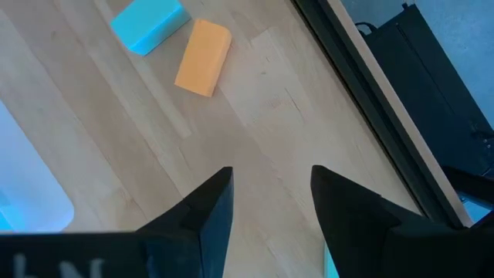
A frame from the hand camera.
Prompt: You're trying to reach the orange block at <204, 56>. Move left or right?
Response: Looks like left.

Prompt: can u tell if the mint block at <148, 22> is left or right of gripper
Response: The mint block at <148, 22>? left.

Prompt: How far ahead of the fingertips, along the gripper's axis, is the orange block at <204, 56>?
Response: About 130 mm, forward only.

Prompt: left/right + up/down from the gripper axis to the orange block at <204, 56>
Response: Shift 47 mm to the left and 46 mm up.

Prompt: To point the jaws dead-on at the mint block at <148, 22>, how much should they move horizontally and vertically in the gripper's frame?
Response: The in-plane displacement from the gripper axis to the mint block at <148, 22> amounts to 96 mm to the left and 74 mm up.

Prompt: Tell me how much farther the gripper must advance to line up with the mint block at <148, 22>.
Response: It's 142 mm.

